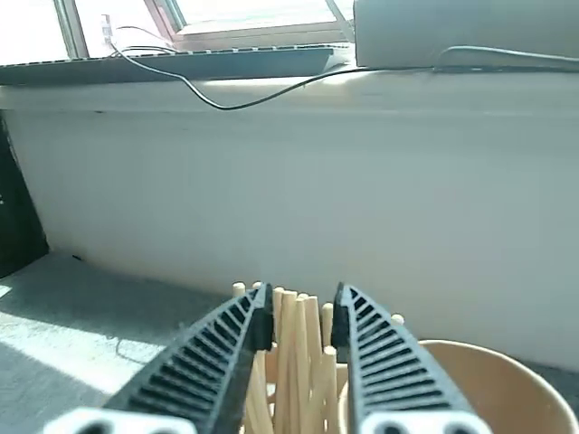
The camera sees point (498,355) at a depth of 157 mm.
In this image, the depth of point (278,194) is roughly 443 mm.
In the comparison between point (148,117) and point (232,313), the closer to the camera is point (232,313).
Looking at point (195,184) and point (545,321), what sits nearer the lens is point (545,321).
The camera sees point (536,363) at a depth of 396 mm.
